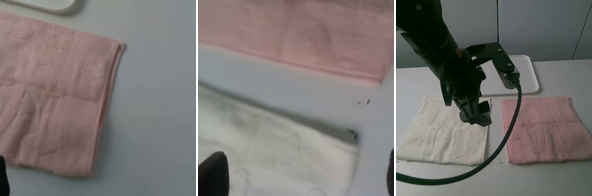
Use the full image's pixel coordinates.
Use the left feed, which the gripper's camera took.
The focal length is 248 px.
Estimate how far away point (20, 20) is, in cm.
42.4
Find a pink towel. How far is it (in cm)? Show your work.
Position in the image: (37, 94)
Edges: (14, 163), (51, 23)
Span in pixels = sqrt((51 - 14)**2 + (163 - 23)**2) = 145 px
Actual span ~ 23.3 cm
Depth = focal length * actual span / span in pixels = 248 * 23.3 / 145 = 39.9 cm
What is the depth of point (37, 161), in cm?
35.6
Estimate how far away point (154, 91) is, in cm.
40.1
